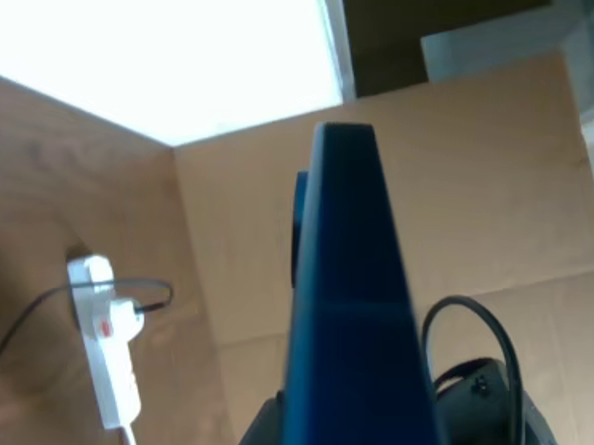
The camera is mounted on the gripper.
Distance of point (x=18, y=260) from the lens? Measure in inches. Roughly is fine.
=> approx. 22 in
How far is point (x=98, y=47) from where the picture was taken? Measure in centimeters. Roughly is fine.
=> approx. 58 cm
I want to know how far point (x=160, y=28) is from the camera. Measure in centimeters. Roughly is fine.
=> approx. 56 cm
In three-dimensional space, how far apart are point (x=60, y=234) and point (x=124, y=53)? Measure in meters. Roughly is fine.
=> approx. 0.22 m
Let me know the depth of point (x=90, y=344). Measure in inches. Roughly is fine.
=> approx. 25 in
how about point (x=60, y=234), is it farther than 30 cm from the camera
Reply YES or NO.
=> YES
